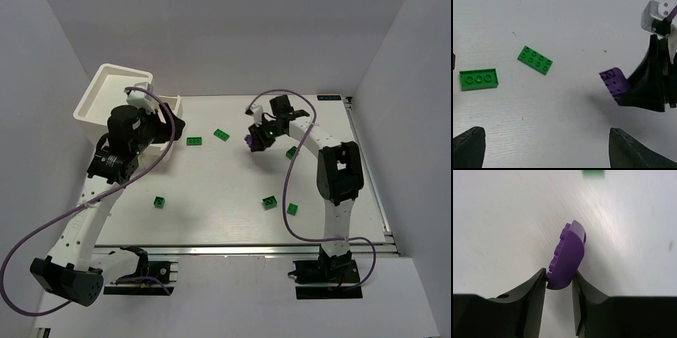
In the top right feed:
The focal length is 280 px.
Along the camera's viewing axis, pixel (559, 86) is 549 millimetres out.
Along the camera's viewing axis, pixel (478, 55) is 513 millimetres out.
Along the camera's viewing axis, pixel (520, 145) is 473 millimetres out.
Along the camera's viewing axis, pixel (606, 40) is 646 millimetres out.
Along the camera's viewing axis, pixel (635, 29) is 696 millimetres out.
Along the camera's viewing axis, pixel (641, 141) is 569 millimetres out.
